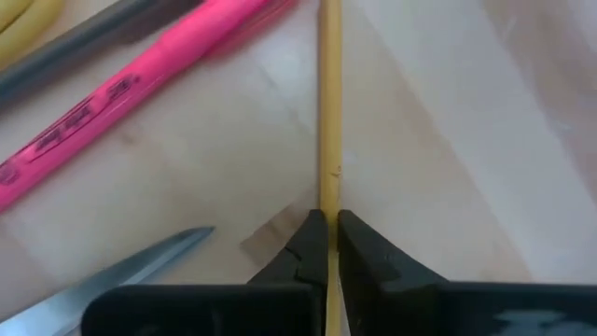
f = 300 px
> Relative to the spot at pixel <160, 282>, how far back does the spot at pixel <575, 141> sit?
30 mm
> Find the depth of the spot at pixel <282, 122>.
105 mm
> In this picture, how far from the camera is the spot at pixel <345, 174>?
110 mm
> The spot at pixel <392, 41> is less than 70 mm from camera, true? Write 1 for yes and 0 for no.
0
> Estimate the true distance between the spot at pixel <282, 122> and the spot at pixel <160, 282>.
67 mm
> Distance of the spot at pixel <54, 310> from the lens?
93 mm
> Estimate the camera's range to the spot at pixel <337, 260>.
92 mm
